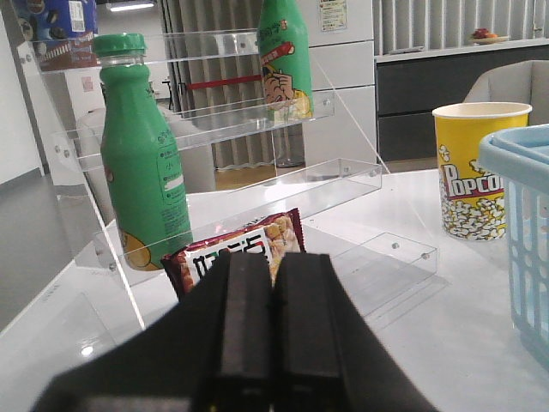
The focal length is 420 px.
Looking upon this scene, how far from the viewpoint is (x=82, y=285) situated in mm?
586

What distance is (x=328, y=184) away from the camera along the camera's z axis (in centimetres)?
49.5

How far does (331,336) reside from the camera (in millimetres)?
80

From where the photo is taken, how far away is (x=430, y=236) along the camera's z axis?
2.031 feet

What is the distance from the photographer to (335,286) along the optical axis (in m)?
0.099

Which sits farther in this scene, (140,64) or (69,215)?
(69,215)

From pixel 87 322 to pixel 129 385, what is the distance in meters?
0.499

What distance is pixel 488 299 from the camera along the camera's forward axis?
459 mm

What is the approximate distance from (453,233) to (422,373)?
0.291 metres

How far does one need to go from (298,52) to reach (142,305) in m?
0.366

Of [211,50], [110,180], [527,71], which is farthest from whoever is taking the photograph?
[527,71]

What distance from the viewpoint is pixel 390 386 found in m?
0.069

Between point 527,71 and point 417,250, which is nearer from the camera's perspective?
point 417,250

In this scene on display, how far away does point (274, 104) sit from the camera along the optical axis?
1.627ft

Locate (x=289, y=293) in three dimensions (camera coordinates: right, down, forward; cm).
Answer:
(0.3, 2.4, 9.3)

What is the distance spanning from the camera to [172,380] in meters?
0.065

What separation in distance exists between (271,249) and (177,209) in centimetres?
9.4

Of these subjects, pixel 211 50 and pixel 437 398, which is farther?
pixel 211 50

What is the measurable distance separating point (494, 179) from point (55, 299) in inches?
23.34

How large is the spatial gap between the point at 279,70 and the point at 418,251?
0.303 m

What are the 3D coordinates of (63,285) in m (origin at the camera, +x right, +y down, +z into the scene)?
(-0.295, 0.137, 0.589)

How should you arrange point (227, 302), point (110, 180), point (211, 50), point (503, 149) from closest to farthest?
point (227, 302)
point (503, 149)
point (110, 180)
point (211, 50)

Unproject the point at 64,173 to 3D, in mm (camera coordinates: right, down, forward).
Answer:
(-209, -13, 422)
